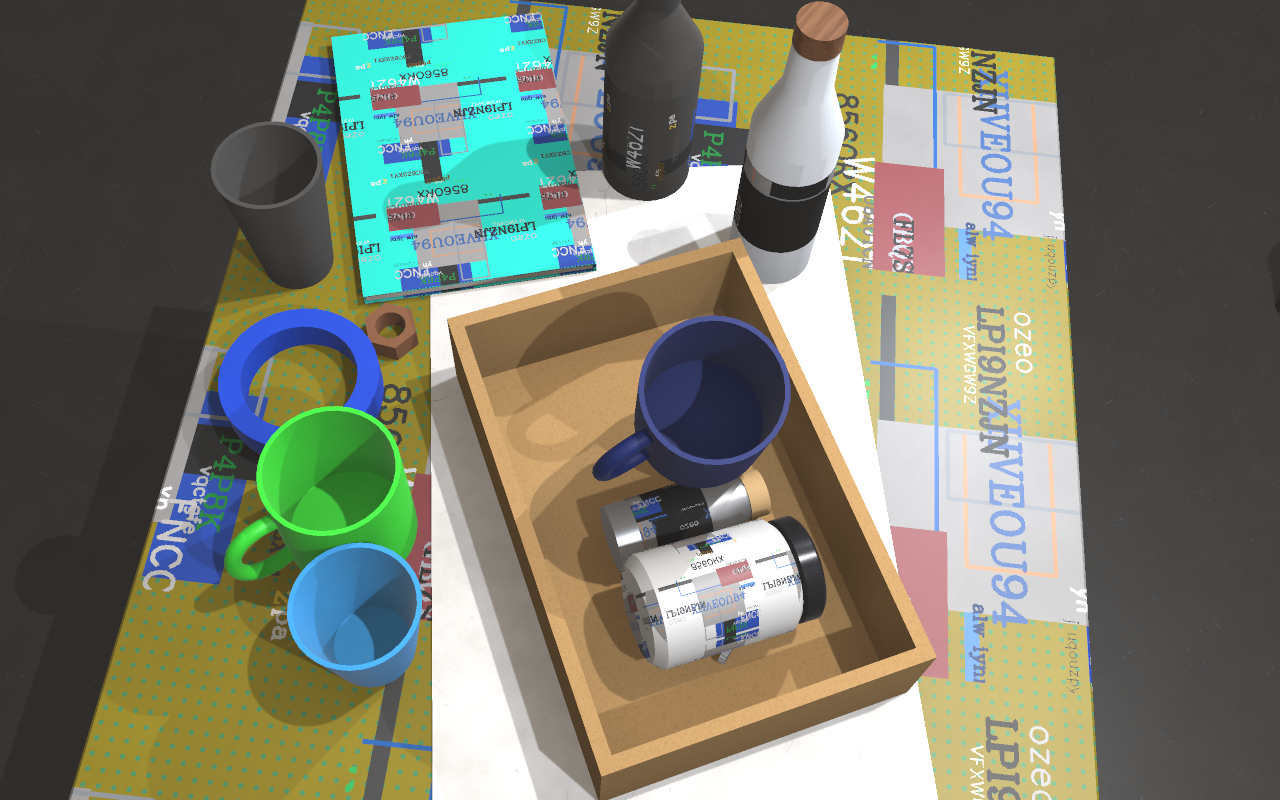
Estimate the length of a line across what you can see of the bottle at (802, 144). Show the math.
Physical size: about 5.8 cm
Edge pixels: (749, 129), (838, 154)
Size in the image = sqrt((838 - 749)^2 + (154 - 129)^2) = 92 px
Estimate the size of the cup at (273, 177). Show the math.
Physical size: about 11.5 cm
Edge pixels: (244, 127), (328, 271)
Size in the image = sqrt((328 - 244)^2 + (271 - 127)^2) = 167 px
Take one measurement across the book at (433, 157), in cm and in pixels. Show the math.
Physical size: about 16.3 cm
Edge pixels: (348, 170), (568, 139)
Size in the image = sqrt((568 - 348)^2 + (170 - 139)^2) = 222 px
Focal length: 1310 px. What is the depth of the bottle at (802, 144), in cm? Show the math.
Depth = focal length * physical size / size in the image = 1310 * 5.8 / 92 = 82.6 cm
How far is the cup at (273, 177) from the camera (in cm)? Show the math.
Depth = focal length * physical size / size in the image = 1310 * 11.5 / 167 = 90.2 cm
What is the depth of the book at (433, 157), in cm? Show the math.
Depth = focal length * physical size / size in the image = 1310 * 16.3 / 222 = 96.2 cm
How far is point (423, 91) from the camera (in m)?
0.992
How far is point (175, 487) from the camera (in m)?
0.846
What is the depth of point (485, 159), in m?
0.965
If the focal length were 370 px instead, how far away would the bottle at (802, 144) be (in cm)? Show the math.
Depth = focal length * physical size / size in the image = 370 * 5.8 / 92 = 23.3 cm
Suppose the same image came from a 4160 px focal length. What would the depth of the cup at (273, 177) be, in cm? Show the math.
Depth = focal length * physical size / size in the image = 4160 * 11.5 / 167 = 286.5 cm
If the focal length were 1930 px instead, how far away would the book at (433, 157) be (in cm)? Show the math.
Depth = focal length * physical size / size in the image = 1930 * 16.3 / 222 = 141.7 cm
